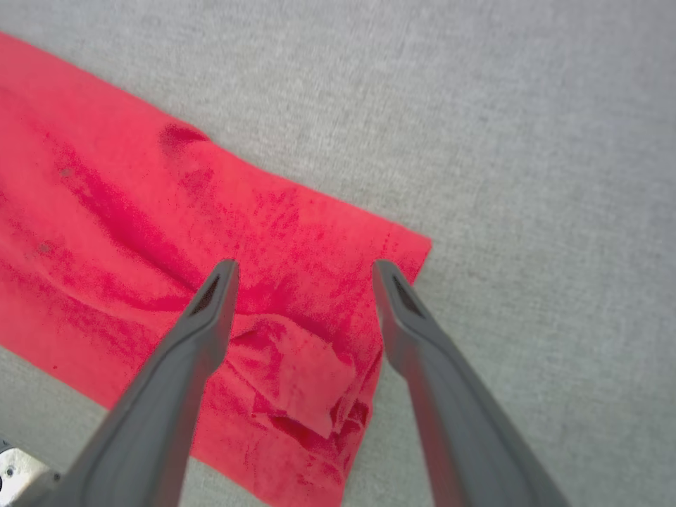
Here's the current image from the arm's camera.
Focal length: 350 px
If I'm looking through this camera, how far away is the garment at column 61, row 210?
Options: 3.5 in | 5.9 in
5.9 in
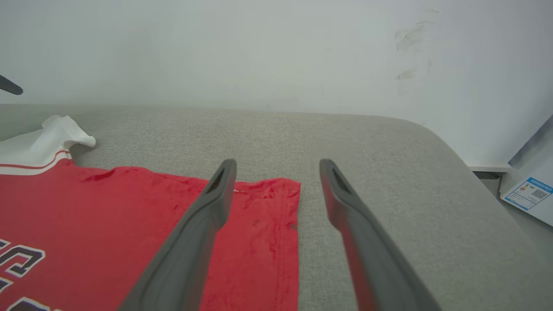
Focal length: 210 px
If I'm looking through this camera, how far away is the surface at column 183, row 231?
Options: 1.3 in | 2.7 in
2.7 in
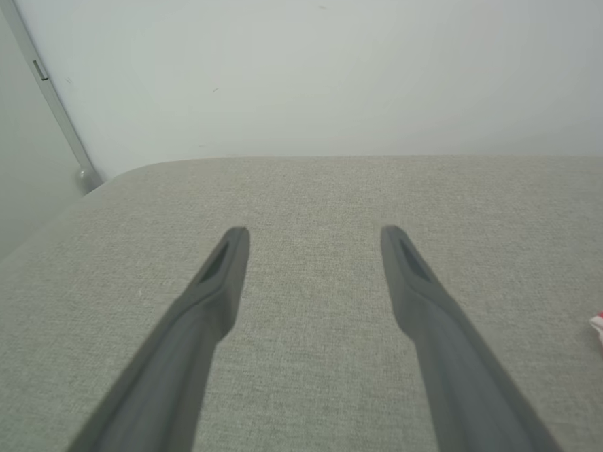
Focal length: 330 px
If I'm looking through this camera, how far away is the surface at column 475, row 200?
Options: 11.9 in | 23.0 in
11.9 in
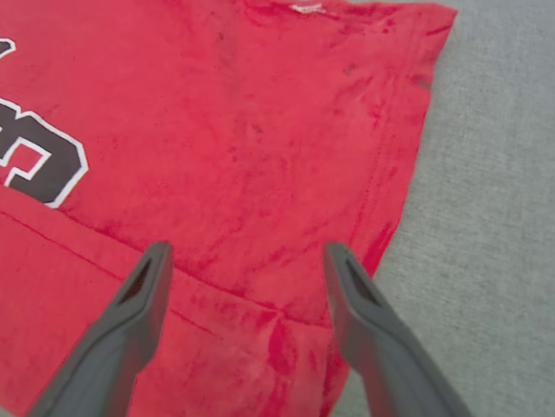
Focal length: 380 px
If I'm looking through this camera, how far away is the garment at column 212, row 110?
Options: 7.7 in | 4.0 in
7.7 in
